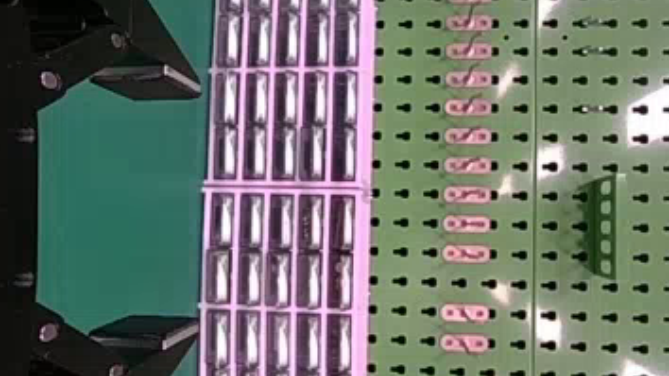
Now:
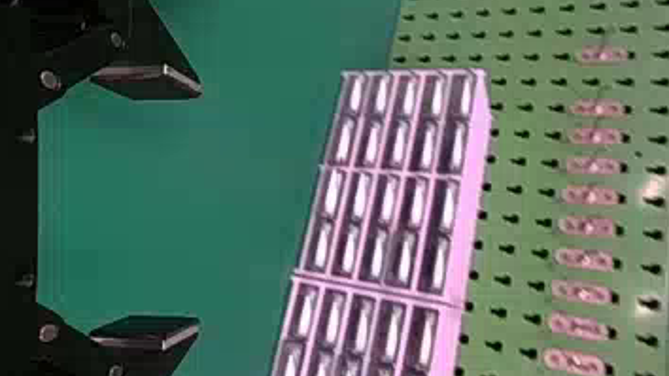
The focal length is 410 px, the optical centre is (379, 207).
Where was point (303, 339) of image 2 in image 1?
[228, 245]
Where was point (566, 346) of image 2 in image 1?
[459, 212]
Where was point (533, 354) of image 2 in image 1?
[434, 223]
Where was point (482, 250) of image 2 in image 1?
[381, 139]
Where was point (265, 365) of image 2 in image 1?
[194, 276]
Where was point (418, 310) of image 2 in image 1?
[336, 198]
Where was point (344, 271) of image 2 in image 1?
[257, 174]
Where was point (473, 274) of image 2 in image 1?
[376, 163]
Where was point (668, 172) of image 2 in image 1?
[529, 53]
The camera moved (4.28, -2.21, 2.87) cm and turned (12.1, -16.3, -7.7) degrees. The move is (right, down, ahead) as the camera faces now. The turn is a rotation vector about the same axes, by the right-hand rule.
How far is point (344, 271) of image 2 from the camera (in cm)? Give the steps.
In image 1: (257, 174)
Lens distortion: small
Corrected for the turn = (257, 174) rotated by (-12.1, 16.3, 7.7) degrees = (376, 253)
Parallax in x = 376 - 344 = 32 px
Pixels from centre = 376 - 379 = -3 px
Depth = (focal length * move right - pixels from centre * move ahead) / parallax = (410 * 4.28 - (-3) * 2.87) / 32 = (1754.8 - (-8.61)) / 32 = 1763.41 / 32 = 55.1 cm
